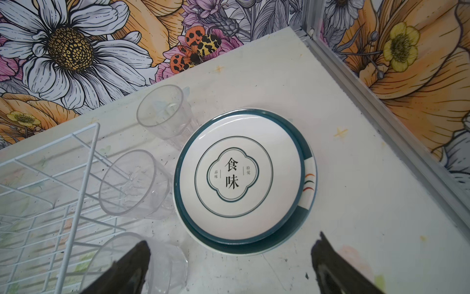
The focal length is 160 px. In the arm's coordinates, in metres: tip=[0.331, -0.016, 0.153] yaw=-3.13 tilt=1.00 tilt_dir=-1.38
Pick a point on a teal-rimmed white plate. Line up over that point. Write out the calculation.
Teal-rimmed white plate: pixel (242, 215)
Spot straight below the gripper: (253, 251)
Offset right in the picture ≈ -0.014 m
Offset up in the picture ≈ 0.038 m
Picture right, in the arm's axes = (cos(yaw), sin(yaw)) = (cos(-3.13), sin(-3.13)) = (-1.000, -0.012)
Picture up, in the arm's axes = (-sin(yaw), cos(yaw)) = (0.012, -1.000)
Move = offset right × picture right + offset up × picture up = -0.014 × (-1.000, -0.012) + 0.038 × (0.012, -1.000) = (0.014, -0.038) m
Target = tip + move = (0.331, -0.016) + (0.014, -0.038) = (0.345, -0.054) m
Length of the move = √(0.014² + (-0.038)²) = 0.040 m
Lined up already (within 0.02 m)? 0.040 ≥ 0.02, so no
